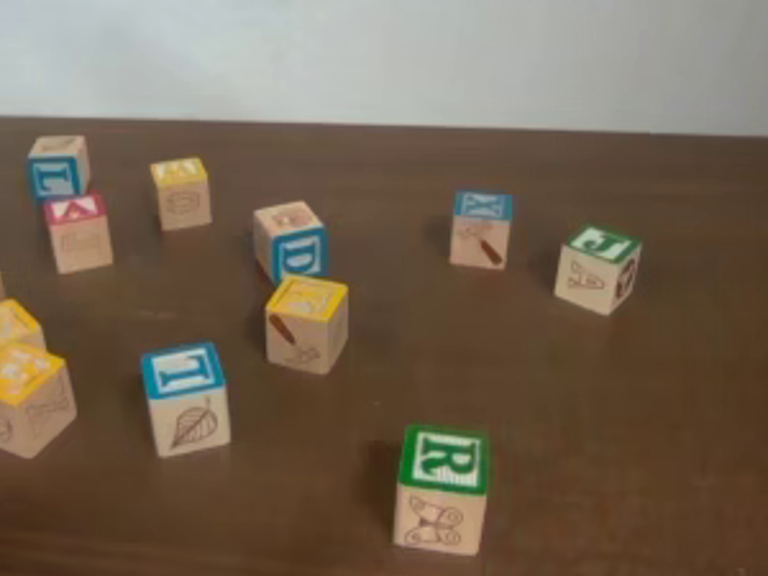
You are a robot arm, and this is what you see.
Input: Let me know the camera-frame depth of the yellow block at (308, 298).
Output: I'd estimate 0.380 meters.
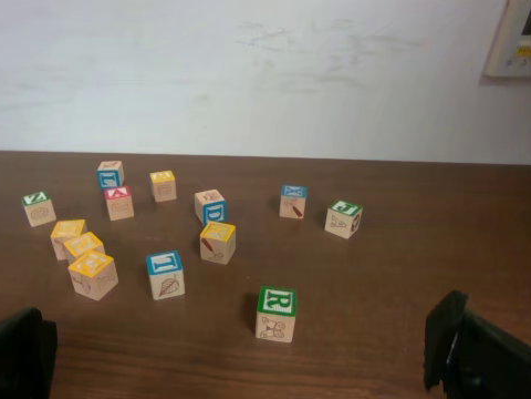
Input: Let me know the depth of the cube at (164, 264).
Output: I'd estimate 0.334 meters.
